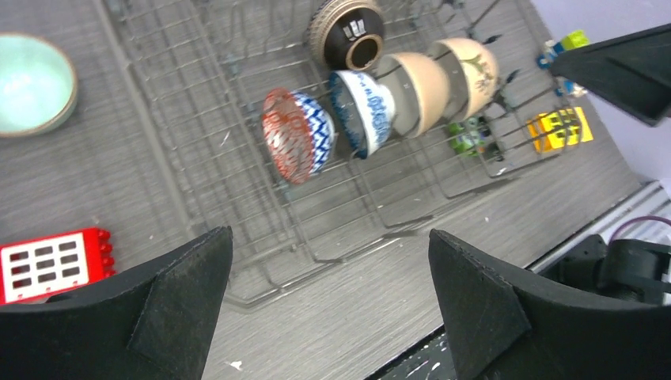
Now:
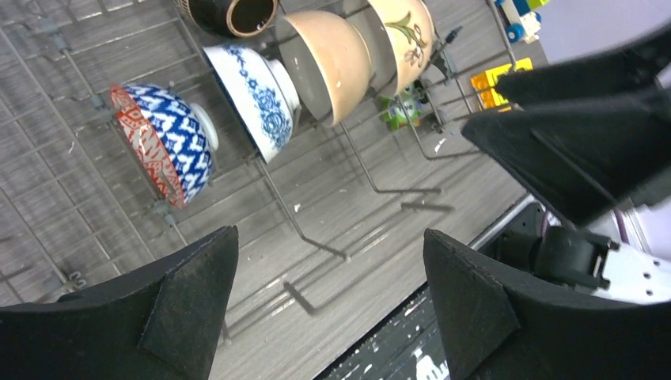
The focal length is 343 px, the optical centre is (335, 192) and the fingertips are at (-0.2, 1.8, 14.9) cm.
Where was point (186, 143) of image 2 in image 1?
[320, 127]
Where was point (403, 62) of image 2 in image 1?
[474, 88]
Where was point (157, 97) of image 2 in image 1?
[303, 97]
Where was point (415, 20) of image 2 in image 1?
[484, 60]
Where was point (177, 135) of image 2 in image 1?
[315, 120]
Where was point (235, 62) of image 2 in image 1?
[357, 77]
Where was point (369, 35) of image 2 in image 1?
[447, 74]
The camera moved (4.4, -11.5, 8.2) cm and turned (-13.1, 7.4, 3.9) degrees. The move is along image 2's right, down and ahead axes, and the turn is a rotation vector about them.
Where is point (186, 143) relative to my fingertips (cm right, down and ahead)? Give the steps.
In image 1: (320, 127)
Lens distortion: small
With the camera's turn undone = (320, 127) rotated by (13.1, -7.4, -3.9) degrees = (264, 42)
Shift in y = 42 - 143 = -101 px
Pixels from centre = 42 - 192 = -150 px
Depth = (focal length · move down - pixels from centre · move ahead) / shift = (343 · (-11.5) - (-150) · 8.2) / (-101) = (-3944.5 - (-1230)) / (-101) = -2714.5 / (-101) = 26.9 cm
Right of the camera = (x - centre x) · depth / focal length = (186 - 335) · 26.9 / 343 = -11.7 cm
Down from the camera = (y - centre y) · depth / focal length = (143 - 192) · 26.9 / 343 = -3.8 cm
From the fingertips = (right, down, depth) - fingertips = (-11.7, -3.8, 26.9) - (-0.2, 1.8, 14.9) = (-11.5, -5.6, 12.0) cm
Would the fingertips close on that exact spot? no
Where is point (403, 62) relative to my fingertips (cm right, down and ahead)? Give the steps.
In image 1: (474, 88)
Lens distortion: small
With the camera's turn undone = (474, 88) rotated by (13.1, -7.4, -3.9) degrees = (426, -7)
Shift in y = -7 - 62 = -69 px
Pixels from centre = -7 - 192 = -199 px
Depth = (focal length · move down - pixels from centre · move ahead) / shift = (343 · (-11.5) - (-199) · 8.2) / (-69) = (-3944.5 - (-1631.8)) / (-69) = -2312.7 / (-69) = 33.5 cm
Right of the camera = (x - centre x) · depth / focal length = (403 - 335) · 33.5 / 343 = 6.6 cm
Down from the camera = (y - centre y) · depth / focal length = (62 - 192) · 33.5 / 343 = -12.7 cm
From the fingertips = (right, down, depth) - fingertips = (6.6, -12.7, 33.5) - (-0.2, 1.8, 14.9) = (6.8, -14.5, 18.6) cm
Would the fingertips close on that exact spot? no
